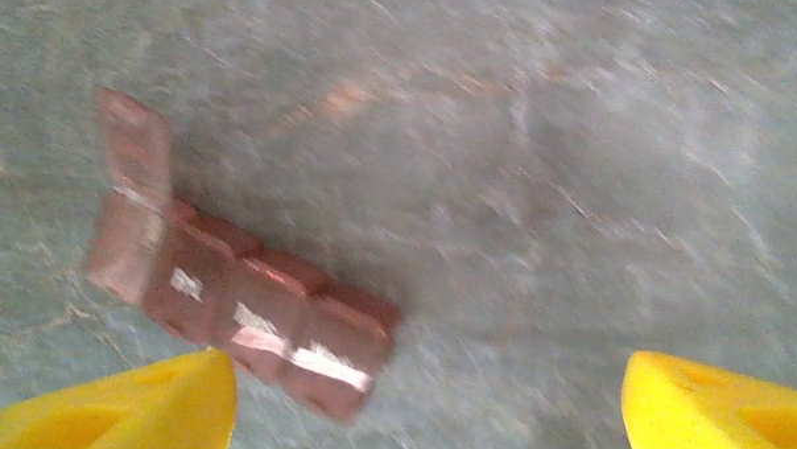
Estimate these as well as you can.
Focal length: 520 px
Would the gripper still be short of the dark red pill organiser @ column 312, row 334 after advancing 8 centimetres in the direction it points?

Nope

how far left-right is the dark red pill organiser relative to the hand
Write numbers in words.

Left: four centimetres

